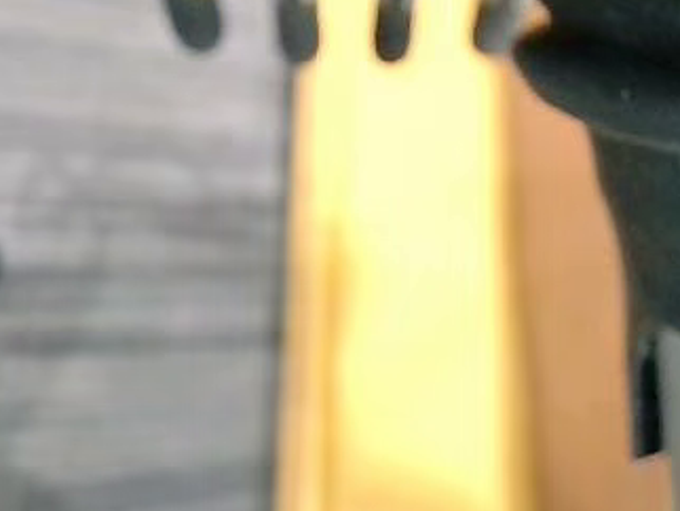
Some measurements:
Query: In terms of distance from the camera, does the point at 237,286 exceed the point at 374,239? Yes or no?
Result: yes
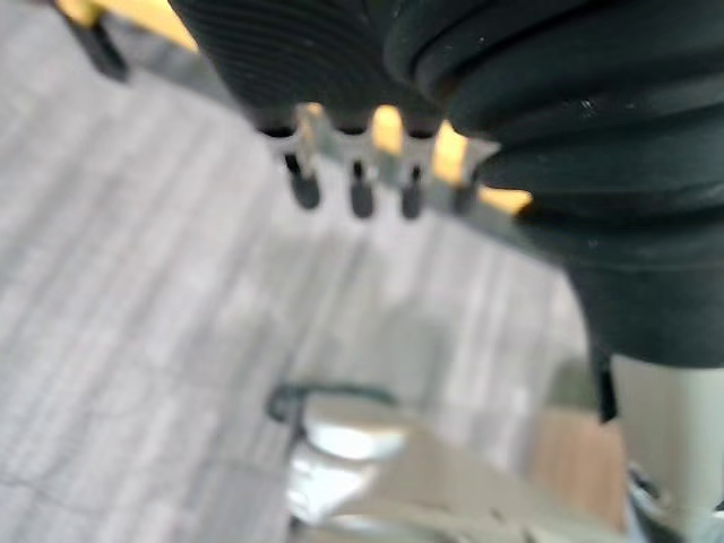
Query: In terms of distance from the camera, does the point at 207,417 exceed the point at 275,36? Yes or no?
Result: yes
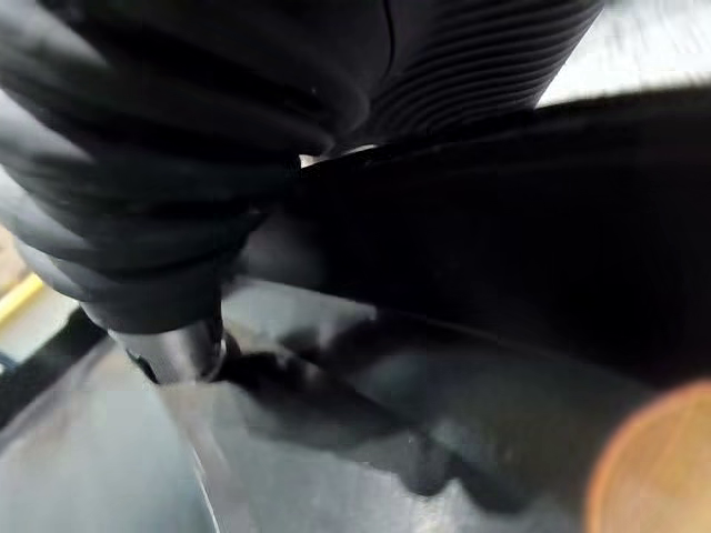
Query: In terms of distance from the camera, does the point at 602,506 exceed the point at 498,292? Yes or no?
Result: no
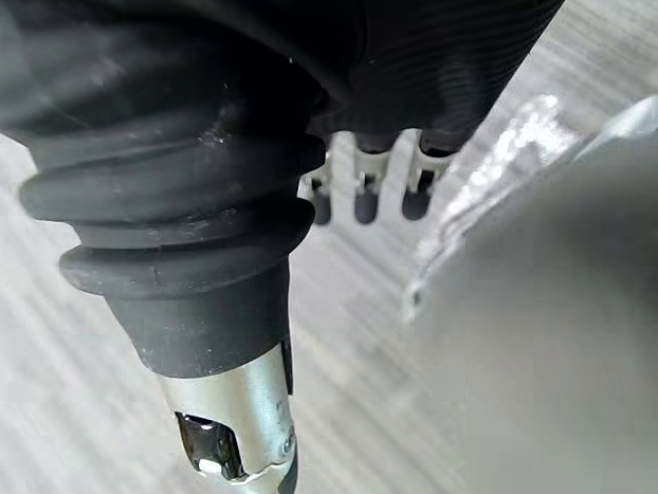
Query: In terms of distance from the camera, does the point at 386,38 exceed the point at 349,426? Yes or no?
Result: no
